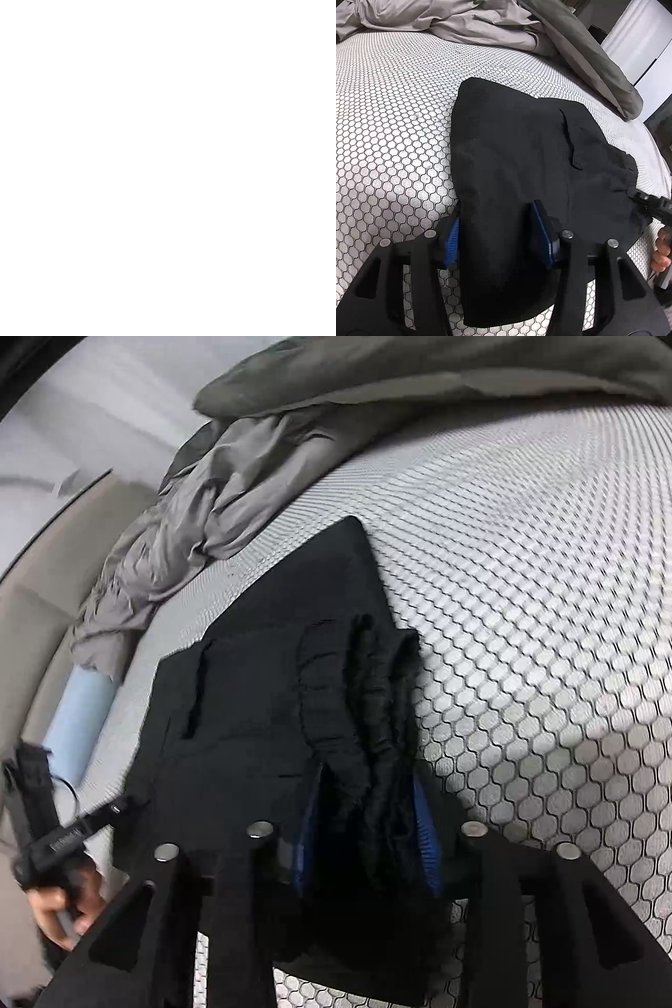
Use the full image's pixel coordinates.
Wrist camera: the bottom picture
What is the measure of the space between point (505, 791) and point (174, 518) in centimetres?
67.3

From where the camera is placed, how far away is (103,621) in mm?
705

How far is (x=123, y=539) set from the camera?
2.549 feet

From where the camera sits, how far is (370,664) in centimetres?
15.6

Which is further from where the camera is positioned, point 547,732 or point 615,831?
point 547,732

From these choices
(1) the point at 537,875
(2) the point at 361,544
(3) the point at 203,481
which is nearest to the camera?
(1) the point at 537,875

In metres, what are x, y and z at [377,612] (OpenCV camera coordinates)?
(0.024, -0.035, 0.182)

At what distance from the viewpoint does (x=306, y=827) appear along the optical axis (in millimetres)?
80

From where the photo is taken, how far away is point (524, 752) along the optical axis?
0.338 ft

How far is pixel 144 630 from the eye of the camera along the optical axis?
73.3 cm

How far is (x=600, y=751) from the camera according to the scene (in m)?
0.082

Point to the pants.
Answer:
[249, 697]

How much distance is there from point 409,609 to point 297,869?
15.2 cm

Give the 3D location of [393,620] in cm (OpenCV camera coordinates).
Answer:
(3.4, -3.0, 18.1)

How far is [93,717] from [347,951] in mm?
857

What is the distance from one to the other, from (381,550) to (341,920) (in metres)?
0.233

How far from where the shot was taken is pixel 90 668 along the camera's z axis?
690 mm

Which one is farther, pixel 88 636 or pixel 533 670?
pixel 88 636

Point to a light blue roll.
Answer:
[76,718]
